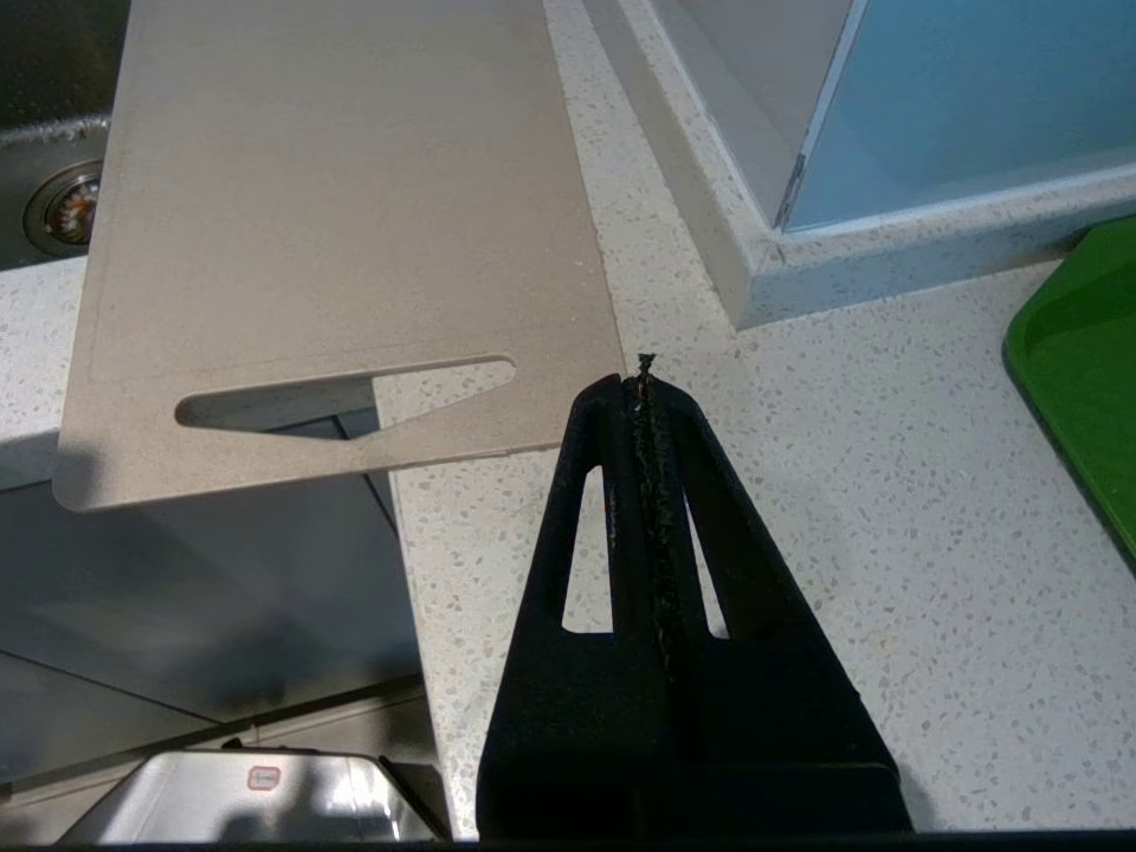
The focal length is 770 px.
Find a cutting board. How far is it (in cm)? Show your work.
Pixel: (344, 234)
Endpoints: (89, 258), (584, 191)
Size in the image = sqrt((584 - 89)**2 + (258 - 191)**2) = 500 px
Actual size ~ 24.4 cm
Distance = focal length * actual size / size in the image = 770 * 24.4 / 500 = 37.6 cm
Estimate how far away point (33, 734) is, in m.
0.775
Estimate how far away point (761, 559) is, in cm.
9.3
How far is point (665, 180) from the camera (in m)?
0.381
